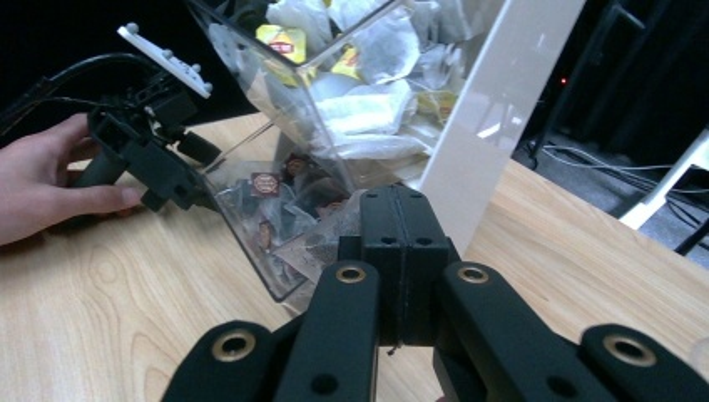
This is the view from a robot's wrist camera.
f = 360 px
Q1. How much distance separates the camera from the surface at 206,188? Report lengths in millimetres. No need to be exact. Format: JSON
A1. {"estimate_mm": 269}

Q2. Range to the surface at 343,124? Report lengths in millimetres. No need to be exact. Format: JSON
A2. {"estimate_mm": 180}

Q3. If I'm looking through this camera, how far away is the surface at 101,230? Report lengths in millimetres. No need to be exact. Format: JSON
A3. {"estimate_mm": 309}

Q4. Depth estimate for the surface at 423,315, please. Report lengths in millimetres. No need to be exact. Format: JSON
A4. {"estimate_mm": 84}

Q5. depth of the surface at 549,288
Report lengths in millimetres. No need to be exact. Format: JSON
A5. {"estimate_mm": 325}

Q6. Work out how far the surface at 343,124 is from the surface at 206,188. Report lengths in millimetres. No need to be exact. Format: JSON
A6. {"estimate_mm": 140}

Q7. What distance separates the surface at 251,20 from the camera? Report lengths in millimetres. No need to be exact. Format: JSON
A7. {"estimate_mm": 226}

